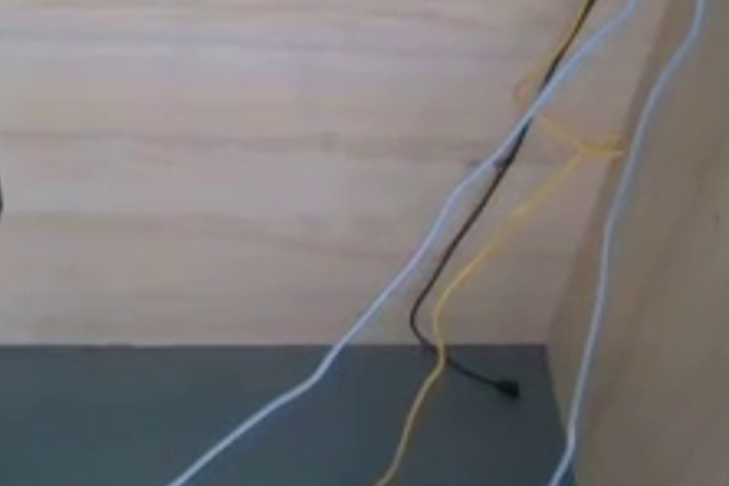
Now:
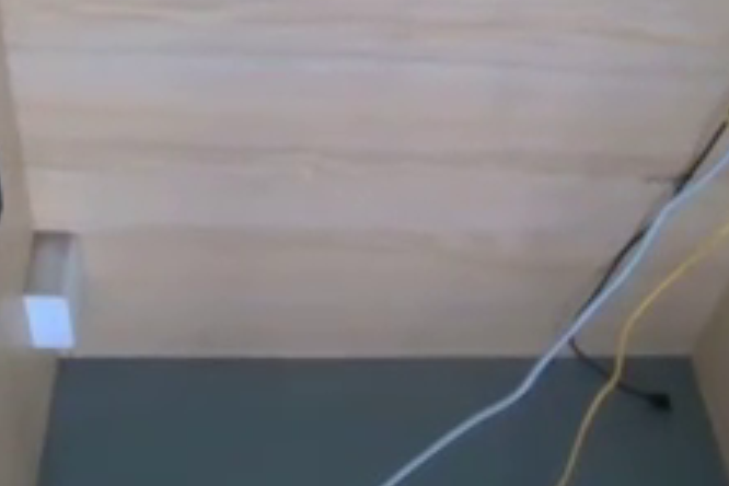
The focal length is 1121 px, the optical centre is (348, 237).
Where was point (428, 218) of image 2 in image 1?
[252, 203]
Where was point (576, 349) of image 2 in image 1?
[418, 336]
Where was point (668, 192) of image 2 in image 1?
[477, 174]
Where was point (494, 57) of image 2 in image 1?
[289, 39]
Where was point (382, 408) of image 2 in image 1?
[223, 395]
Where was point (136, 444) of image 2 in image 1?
out of view
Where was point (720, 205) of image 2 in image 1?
[546, 190]
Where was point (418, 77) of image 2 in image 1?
[216, 59]
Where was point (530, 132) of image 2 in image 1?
[339, 116]
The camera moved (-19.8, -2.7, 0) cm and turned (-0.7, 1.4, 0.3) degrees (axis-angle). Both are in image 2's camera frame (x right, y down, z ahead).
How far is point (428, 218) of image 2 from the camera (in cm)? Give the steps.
In image 1: (252, 203)
Lens distortion: small
Without the rotation = (252, 203) rotated by (0.7, -1.4, -0.3) degrees = (224, 190)
Parallax in x = 224 − 428 = -204 px
Pixels from centre = 224 − 348 = -124 px
Depth = (focal length × move right − pixels from centre × move ahead) / parallax = (1121 × (-19.8) − (-124) × 0) / (-204) = (-22195.8 − 0) / (-204) = -22195.8 / (-204) = 108.8 cm
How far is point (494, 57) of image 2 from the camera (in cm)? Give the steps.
In image 1: (289, 39)
Lens distortion: small
Without the rotation = (289, 39) rotated by (0.7, -1.4, -0.3) degrees = (260, 25)
Parallax in x = 260 − 494 = -234 px
Pixels from centre = 260 − 348 = -88 px
Depth = (focal length × move right − pixels from centre × move ahead) / parallax = (1121 × (-19.8) − (-88) × 0) / (-234) = (-22195.8 − 0) / (-234) = -22195.8 / (-234) = 94.9 cm
